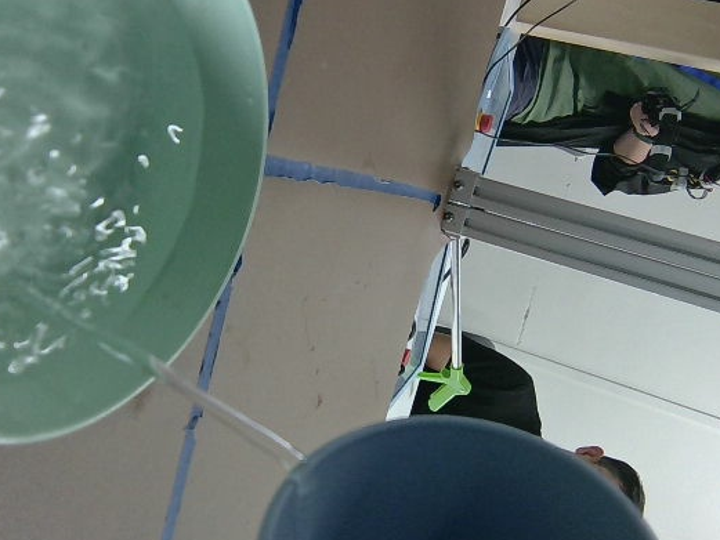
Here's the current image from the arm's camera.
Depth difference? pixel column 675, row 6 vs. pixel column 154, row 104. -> 93.2 centimetres.
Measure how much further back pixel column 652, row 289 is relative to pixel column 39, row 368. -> 40.8 centimetres.
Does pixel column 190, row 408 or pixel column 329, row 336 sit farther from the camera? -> Pixel column 329, row 336.
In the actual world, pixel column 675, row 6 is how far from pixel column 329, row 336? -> 102.6 centimetres.
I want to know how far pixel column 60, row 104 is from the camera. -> 17.1 centimetres.
